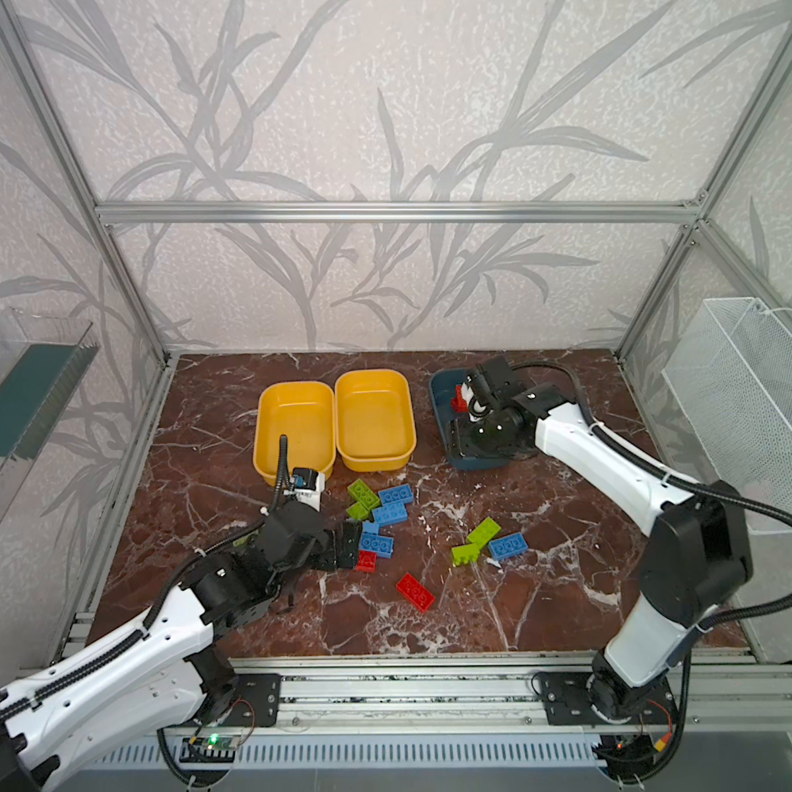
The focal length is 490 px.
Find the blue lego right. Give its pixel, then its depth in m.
(507, 546), 0.894 m
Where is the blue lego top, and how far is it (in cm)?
(397, 494), 95.6 cm
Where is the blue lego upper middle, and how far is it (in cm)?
(388, 513), 93.9 cm
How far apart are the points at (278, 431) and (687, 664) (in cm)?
84.3
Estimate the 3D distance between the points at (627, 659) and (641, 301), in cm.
83.0
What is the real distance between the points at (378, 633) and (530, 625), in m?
0.258
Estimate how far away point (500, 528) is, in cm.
92.1
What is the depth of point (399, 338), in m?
1.246
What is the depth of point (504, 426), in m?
0.650
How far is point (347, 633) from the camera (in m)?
0.817
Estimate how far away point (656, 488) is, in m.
0.495
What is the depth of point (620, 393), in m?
1.160
